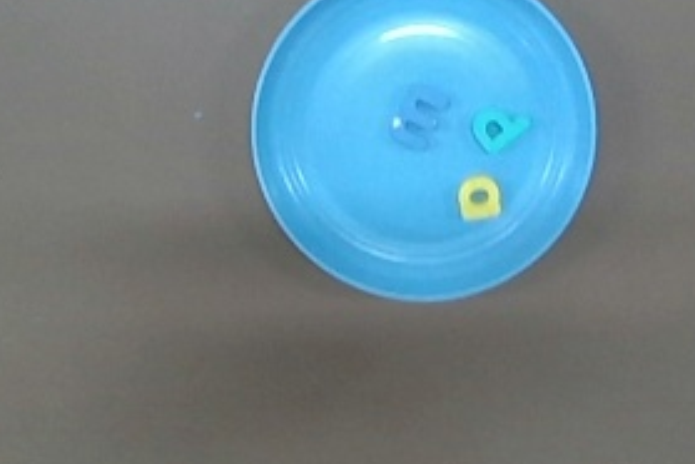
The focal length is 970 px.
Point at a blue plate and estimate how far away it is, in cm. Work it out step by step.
Position in the image: (422, 98)
Opposite edges: (252, 129), (594, 129)
Size in the image = 594 - 252 = 342 px
Real size ~ 19.6 cm
Distance from the camera = focal length * real size / size in the image = 970 * 19.6 / 342 = 55.6 cm
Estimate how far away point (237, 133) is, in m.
0.579
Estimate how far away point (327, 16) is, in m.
0.552
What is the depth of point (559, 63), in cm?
55.7
